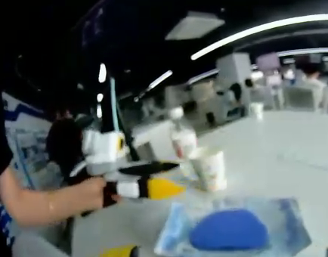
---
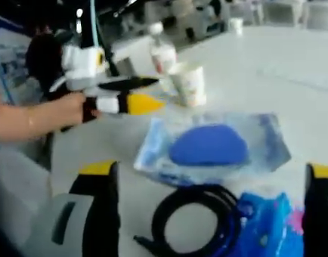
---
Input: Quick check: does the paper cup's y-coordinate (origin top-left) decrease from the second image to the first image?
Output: No.
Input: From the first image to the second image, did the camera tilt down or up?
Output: Down.
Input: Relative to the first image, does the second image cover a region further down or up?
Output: Down.
